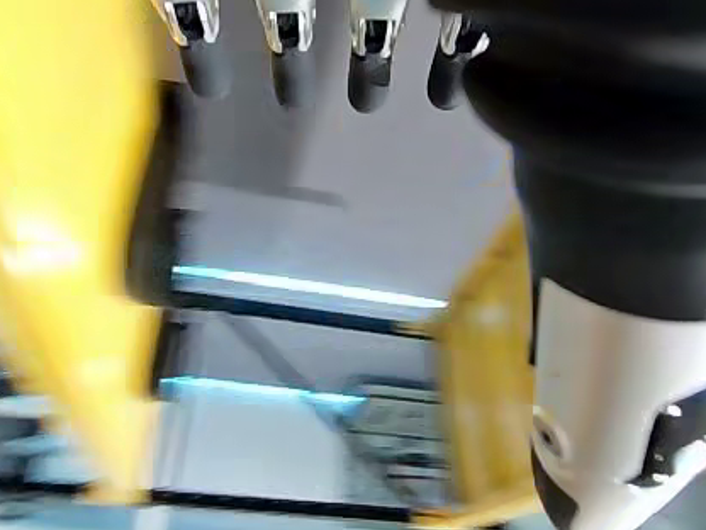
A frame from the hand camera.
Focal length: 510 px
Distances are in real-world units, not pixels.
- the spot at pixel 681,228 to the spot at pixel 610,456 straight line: 0.08 metres.
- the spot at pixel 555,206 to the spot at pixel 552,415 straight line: 0.07 metres.
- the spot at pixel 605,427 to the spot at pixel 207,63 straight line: 0.16 metres.
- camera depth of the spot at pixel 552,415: 0.13 metres.
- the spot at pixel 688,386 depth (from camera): 0.10 metres.
